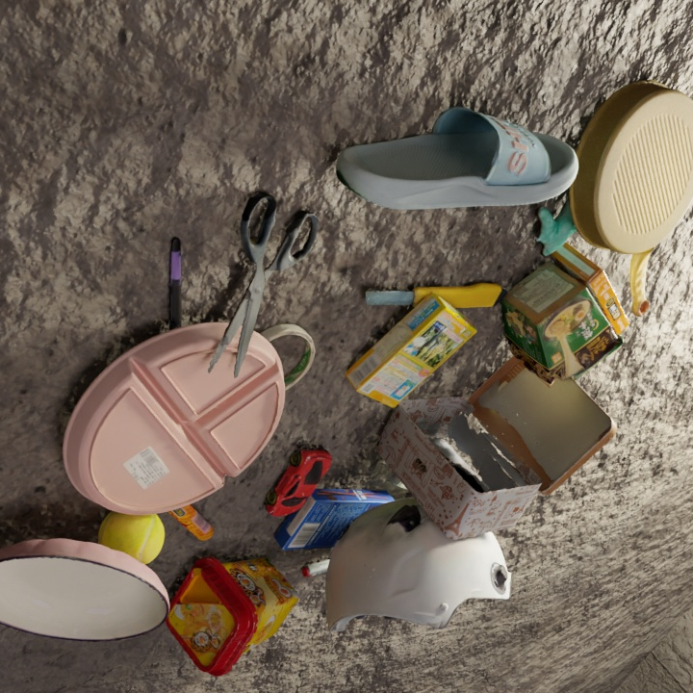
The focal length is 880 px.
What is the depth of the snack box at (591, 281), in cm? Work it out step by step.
Edges: (562, 246), (629, 325)
True span ≈ 13.2 cm
Span in the image = √((629 − 562)² + (325 − 246)²) = 104 px
Distance = focal length × true span / span in the image = 880 × 13.2 / 104 = 111.7 cm
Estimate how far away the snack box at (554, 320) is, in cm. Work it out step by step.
Edges: (523, 277), (585, 370)
True span ≈ 13.9 cm
Span in the image = √((585 − 523)² + (370 − 277)²) = 112 px
Distance = focal length × true span / span in the image = 880 × 13.9 / 112 = 109.2 cm
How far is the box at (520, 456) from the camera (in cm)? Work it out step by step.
Edges: (426, 518), (583, 389)
True span ≈ 25.8 cm
Span in the image = √((583 − 426)² + (518 − 389)²) = 203 px
Distance = focal length × true span / span in the image = 880 × 25.8 / 203 = 111.8 cm
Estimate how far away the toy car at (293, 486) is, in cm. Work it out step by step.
Edges: (320, 447), (273, 516)
True span ≈ 10.0 cm
Span in the image = √((320 − 273)² + (516 − 447)²) = 83 px
Distance = focal length × true span / span in the image = 880 × 10.0 / 83 = 106.0 cm
